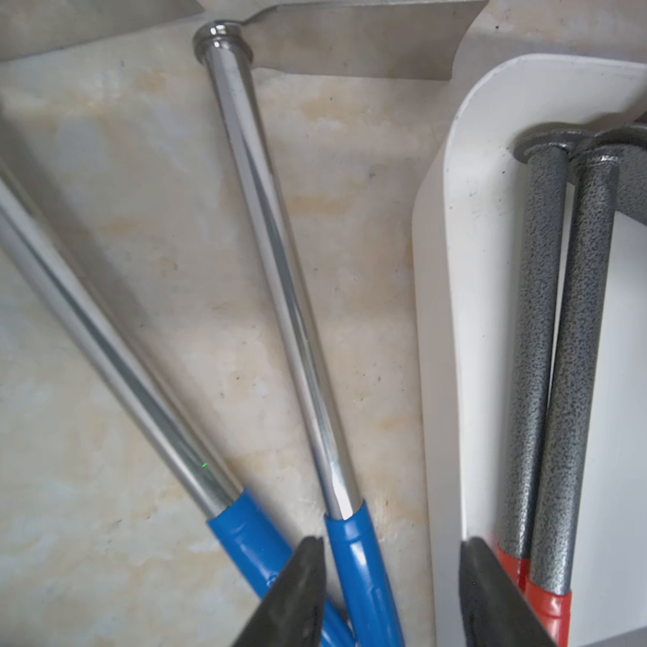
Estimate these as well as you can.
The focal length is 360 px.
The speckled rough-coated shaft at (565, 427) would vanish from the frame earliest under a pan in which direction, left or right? left
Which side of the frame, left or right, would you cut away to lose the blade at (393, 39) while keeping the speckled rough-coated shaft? left
